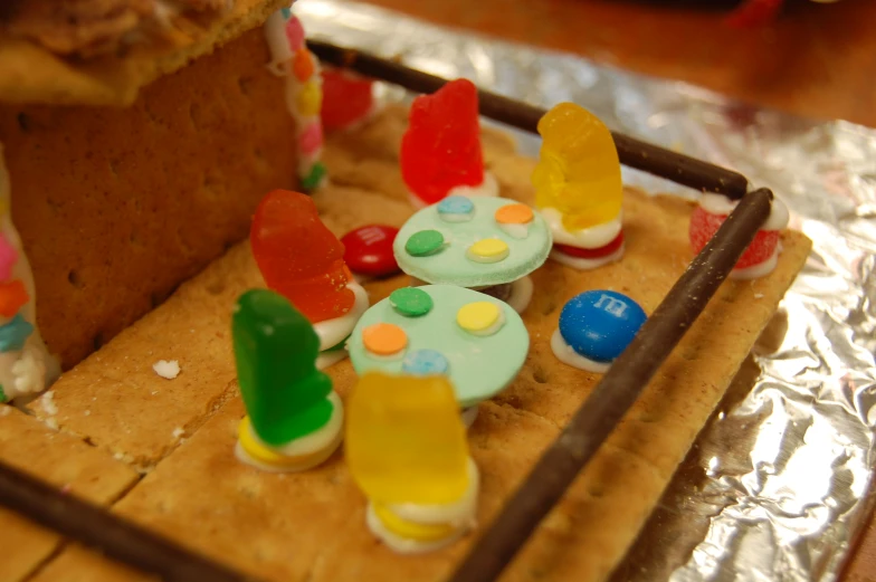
Distance of the yellow gummy bear at pixel (407, 439) relative to the red gummy bear at pixel (301, 256) (cm)? 4.0
Would you say the red m&m candy at pixel (371, 250) or the green gummy bear at pixel (278, 368) is farther from the camera? red m&m candy
Where along the depth axis is the red gummy bear at pixel (301, 256), counting from the camera (cm)? 18.1
